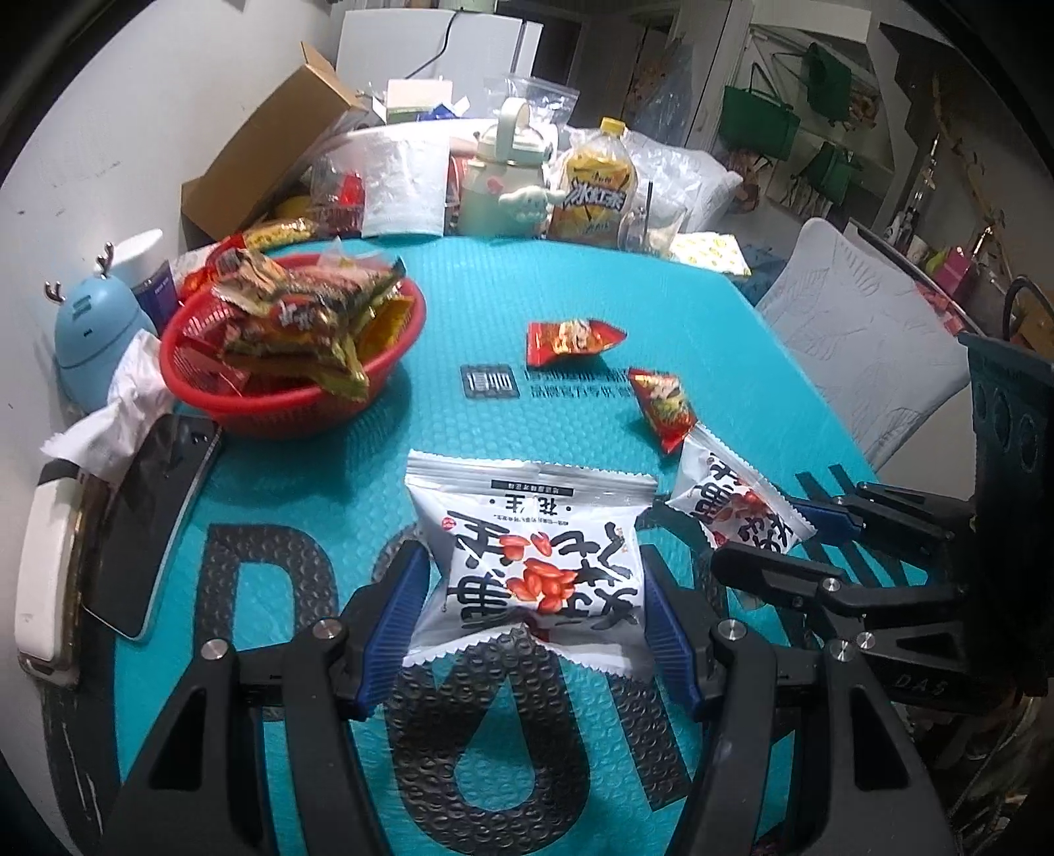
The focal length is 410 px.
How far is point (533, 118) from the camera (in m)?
0.555
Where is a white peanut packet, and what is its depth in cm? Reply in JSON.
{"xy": [532, 545], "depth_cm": 10.7}
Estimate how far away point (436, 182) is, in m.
0.364
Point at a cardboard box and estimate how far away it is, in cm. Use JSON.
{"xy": [261, 159], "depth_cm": 29.4}
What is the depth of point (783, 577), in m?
0.116
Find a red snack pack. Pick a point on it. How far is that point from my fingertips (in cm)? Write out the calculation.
Where the fingertips would meet: pixel (523, 551), depth ≈ 13.1 cm
Red snack pack: pixel (551, 340), depth ≈ 30.6 cm
Forward = object depth - fingertip depth = 30.6 - 13.1 = 17.5 cm
Right of the fingertips ≈ 2.1 cm
Down from the fingertips ≈ -11.6 cm
Total distance = √(forward² + right² + down²) = √(17.5² + 2.1² + (-11.6)²) = 21.1 cm
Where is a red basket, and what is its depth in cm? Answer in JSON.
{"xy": [250, 405], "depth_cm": 15.5}
